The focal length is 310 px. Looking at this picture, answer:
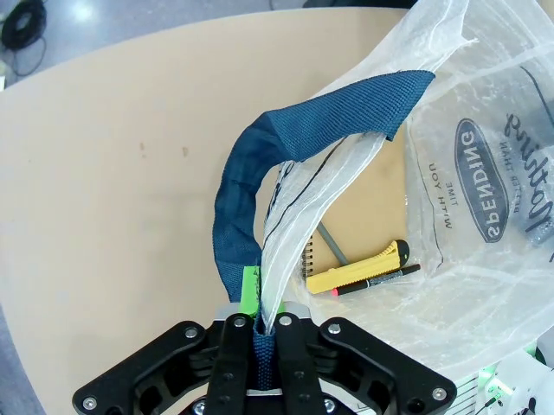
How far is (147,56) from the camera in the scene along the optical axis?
0.38 metres

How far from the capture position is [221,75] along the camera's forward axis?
0.39 meters

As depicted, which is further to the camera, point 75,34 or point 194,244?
point 75,34

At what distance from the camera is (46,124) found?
1.188 ft

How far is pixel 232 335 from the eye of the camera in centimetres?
10.4

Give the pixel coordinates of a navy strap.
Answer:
[286, 147]

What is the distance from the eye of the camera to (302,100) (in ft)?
1.31

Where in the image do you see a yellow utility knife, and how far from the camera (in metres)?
[354,273], 0.371 metres

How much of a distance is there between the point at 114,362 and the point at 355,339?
412mm

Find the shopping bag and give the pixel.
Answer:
(484,173)

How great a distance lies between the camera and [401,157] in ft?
1.31

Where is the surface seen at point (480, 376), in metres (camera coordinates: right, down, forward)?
(0.518, 0.419, 0.596)

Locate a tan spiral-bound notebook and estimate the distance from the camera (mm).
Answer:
(367, 208), 402 mm

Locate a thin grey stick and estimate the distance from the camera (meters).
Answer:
[332,243], 0.377 meters

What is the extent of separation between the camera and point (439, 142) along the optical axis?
33.0 cm

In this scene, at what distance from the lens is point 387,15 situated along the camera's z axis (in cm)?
41.3

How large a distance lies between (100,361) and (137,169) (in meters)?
0.28

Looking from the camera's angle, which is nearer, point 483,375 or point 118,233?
point 118,233

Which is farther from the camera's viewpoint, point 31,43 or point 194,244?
point 31,43

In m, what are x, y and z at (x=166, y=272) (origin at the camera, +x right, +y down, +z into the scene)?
(-0.141, 0.078, 0.381)

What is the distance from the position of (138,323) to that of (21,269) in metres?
0.21

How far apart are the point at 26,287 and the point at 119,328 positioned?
171 millimetres

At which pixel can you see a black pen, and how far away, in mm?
(380,280), 377 mm
